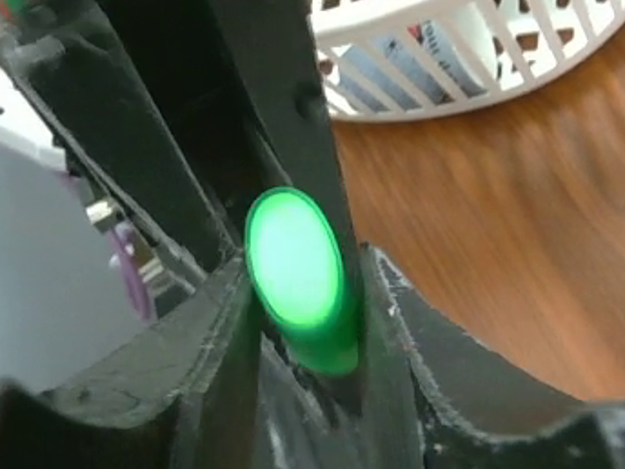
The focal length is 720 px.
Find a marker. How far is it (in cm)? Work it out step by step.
Location: (291, 246)
Edges: (275, 190), (324, 373)
Apparent size = √((324 - 275)² + (373 - 190)²) = 189 px
Physical size ≈ 3.6 cm
Distance = focal length · physical size / apparent size = 720 · 3.6 / 189 = 13.7 cm
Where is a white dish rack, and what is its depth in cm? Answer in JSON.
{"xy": [505, 40], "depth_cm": 37.9}
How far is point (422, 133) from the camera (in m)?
0.486
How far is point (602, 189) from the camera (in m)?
0.407
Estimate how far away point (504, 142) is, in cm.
45.0
